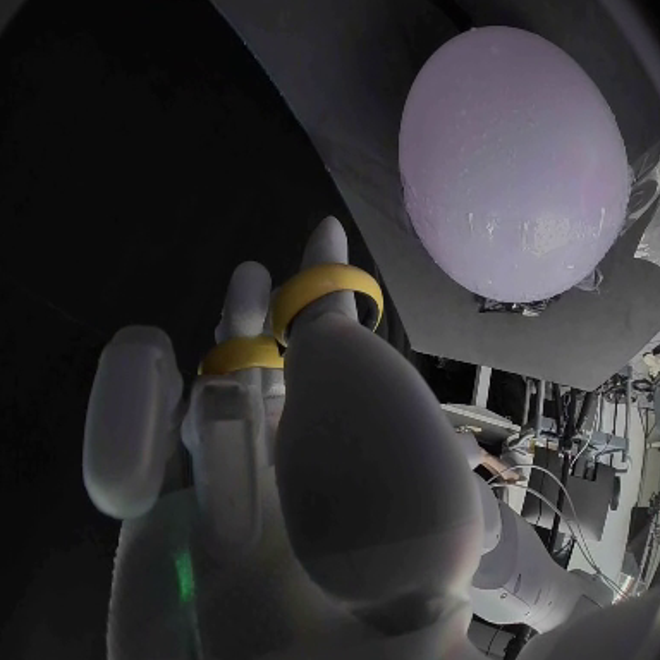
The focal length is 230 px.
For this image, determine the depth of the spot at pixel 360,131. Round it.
22 centimeters
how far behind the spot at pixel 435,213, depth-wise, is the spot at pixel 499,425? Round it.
110 centimeters
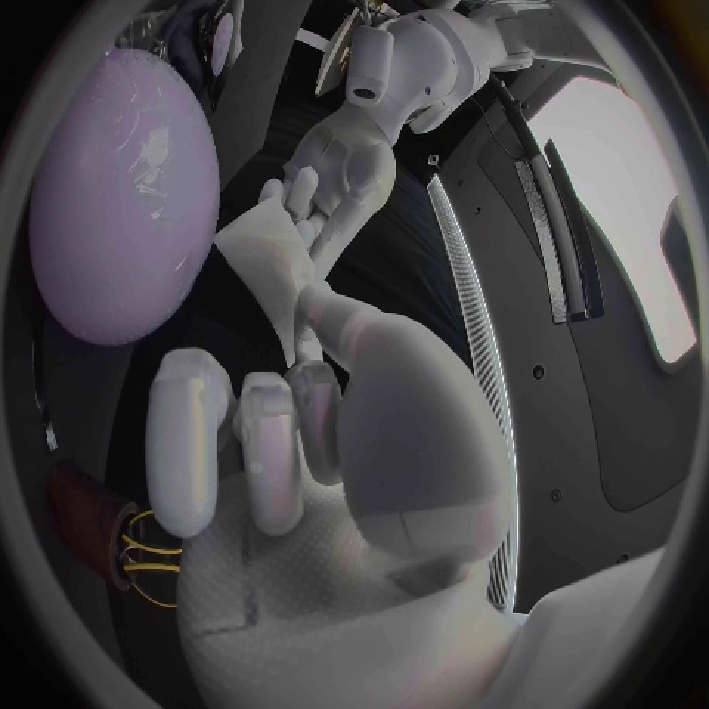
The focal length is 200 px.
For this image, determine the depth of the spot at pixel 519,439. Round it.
96 centimeters
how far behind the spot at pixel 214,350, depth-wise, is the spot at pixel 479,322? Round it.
84 centimeters
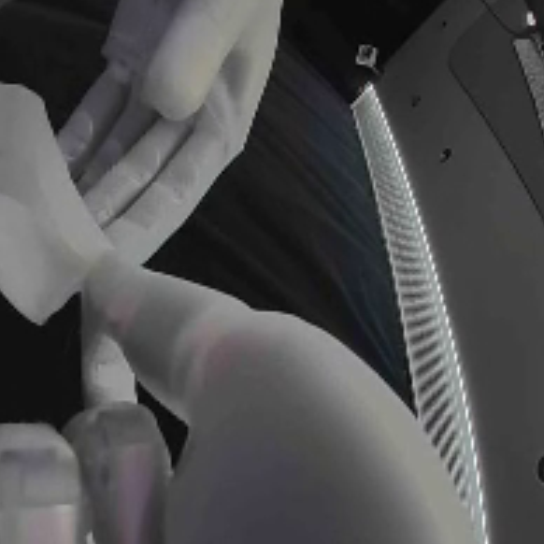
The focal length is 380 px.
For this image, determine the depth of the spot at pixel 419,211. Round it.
202 centimeters
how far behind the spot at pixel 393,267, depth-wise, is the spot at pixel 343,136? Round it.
47 centimeters
